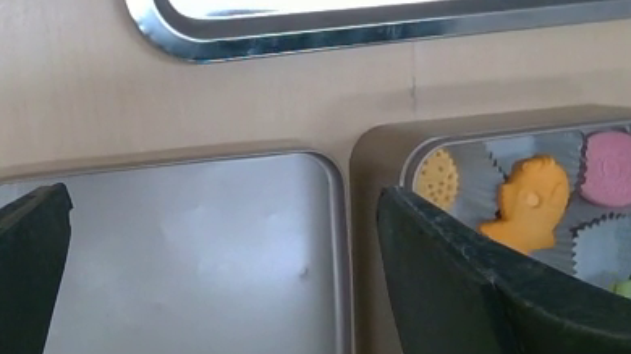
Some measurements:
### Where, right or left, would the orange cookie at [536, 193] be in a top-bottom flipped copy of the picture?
Right

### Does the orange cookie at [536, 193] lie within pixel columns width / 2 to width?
Yes

